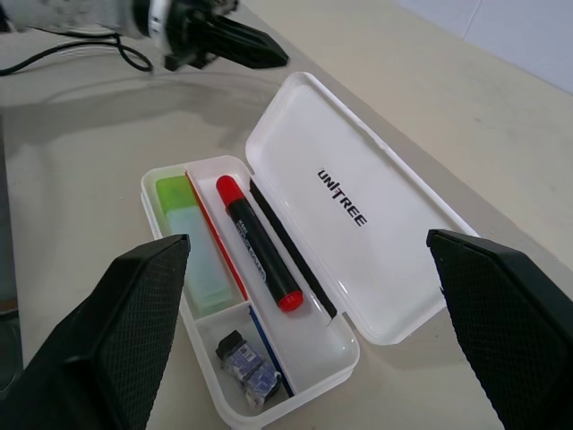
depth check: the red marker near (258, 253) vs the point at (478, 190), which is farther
point at (478, 190)
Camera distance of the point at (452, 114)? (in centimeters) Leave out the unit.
46.6
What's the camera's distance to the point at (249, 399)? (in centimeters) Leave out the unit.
19.7
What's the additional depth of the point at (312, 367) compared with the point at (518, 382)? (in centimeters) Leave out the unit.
14.9
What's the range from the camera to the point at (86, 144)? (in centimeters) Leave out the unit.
33.1
